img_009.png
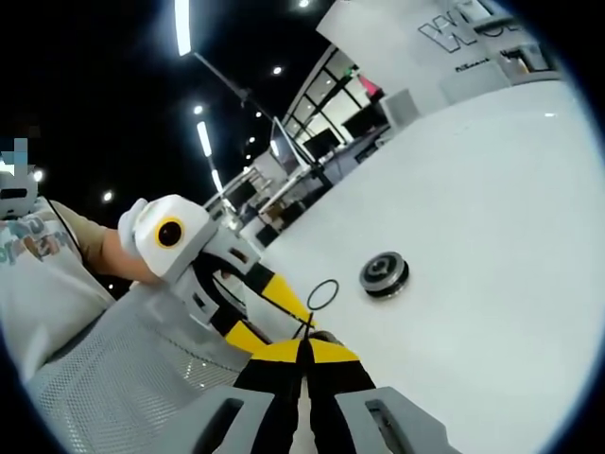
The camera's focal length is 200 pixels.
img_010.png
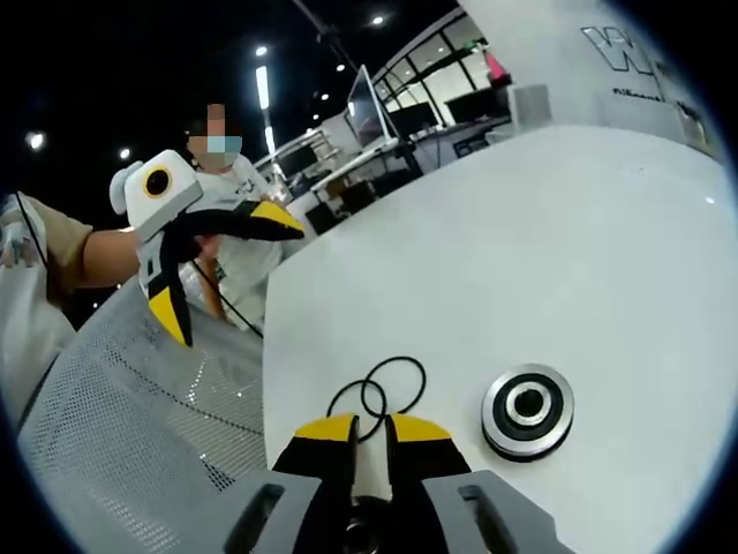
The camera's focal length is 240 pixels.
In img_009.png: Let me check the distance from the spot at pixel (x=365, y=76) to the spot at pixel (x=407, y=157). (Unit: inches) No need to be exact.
86

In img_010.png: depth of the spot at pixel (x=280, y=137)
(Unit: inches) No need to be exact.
150

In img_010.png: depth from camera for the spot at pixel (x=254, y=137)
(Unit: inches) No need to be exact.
130

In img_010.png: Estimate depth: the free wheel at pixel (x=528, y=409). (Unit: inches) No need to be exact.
3

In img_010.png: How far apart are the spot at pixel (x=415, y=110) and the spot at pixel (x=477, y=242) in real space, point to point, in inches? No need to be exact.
100

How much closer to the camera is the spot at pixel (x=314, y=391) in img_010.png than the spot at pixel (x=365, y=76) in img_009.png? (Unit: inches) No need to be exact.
59

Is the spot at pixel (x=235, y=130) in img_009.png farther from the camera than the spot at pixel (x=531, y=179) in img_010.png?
Yes

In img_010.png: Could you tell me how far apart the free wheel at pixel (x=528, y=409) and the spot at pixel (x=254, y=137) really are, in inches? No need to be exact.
188

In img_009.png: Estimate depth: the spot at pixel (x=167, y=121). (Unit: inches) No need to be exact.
73

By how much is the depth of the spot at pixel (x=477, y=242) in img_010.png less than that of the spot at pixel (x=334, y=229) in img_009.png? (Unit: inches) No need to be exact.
6

